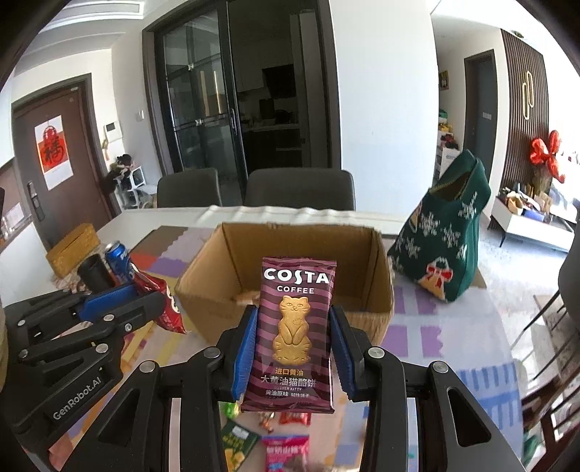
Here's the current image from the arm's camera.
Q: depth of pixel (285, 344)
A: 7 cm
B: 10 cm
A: B: 10 cm
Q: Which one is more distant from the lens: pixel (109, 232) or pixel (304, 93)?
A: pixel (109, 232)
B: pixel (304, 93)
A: B: pixel (304, 93)
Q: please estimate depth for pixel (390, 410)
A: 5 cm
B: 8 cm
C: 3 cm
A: A: 5 cm
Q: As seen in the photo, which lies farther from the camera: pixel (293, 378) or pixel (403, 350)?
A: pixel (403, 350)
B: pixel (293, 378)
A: A: pixel (403, 350)
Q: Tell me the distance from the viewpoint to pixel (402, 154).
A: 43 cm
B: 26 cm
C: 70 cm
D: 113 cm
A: D: 113 cm
